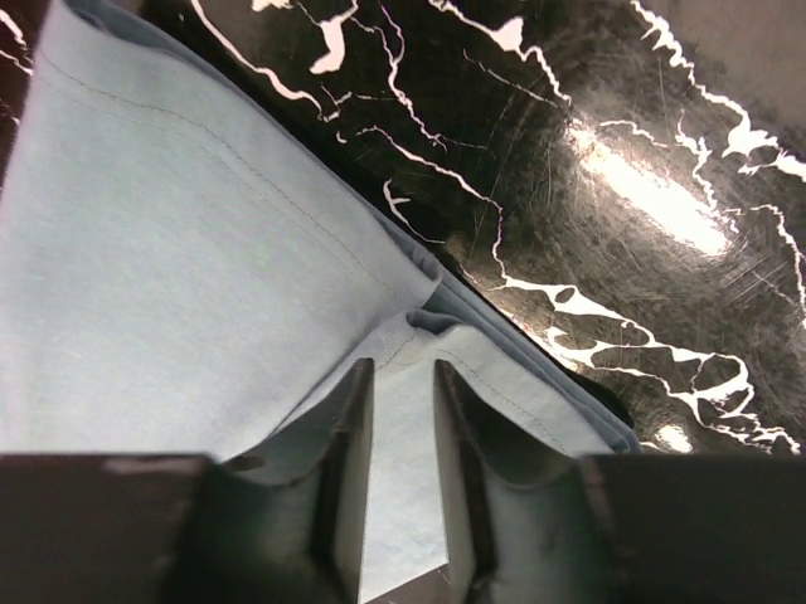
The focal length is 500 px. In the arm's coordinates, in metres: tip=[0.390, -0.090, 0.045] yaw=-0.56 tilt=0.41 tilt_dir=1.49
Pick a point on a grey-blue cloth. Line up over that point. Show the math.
Grey-blue cloth: pixel (197, 279)
Spot straight below the gripper: (420, 319)
Offset right in the picture ≈ -0.086 m
Offset up in the picture ≈ 0.010 m
Picture right, in the arm's axes = (cos(yaw), sin(yaw)) = (cos(-0.56), sin(-0.56)) = (0.847, -0.531)
Picture up, in the arm's axes = (-sin(yaw), cos(yaw)) = (0.531, 0.847)
Move = offset right × picture right + offset up × picture up = -0.086 × (0.847, -0.531) + 0.010 × (0.531, 0.847) = (-0.068, 0.054) m
Target = tip + move = (0.390, -0.090) + (-0.068, 0.054) = (0.322, -0.036) m
Distance to move = √((-0.068)² + 0.054²) = 0.087 m
Lined up before moving (within 0.02 m)? 0.087 ≥ 0.02, so no
